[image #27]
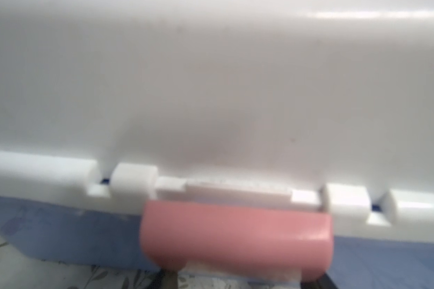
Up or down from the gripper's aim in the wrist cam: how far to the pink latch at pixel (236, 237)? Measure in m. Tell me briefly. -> Offset is 0.041m up.
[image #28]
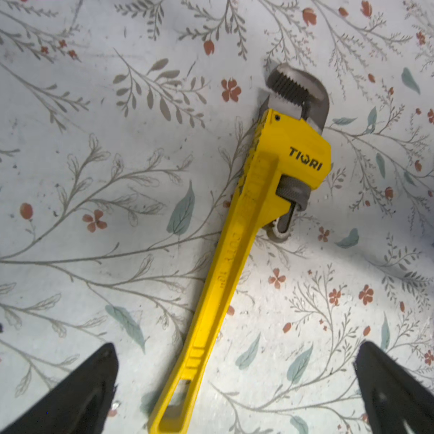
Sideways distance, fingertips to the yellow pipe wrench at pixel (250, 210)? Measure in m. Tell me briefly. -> Roughly 0.011m right for the yellow pipe wrench at pixel (250, 210).
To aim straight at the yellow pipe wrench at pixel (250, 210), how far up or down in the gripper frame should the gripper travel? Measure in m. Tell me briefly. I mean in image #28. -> Shift 0.017m up to line up.
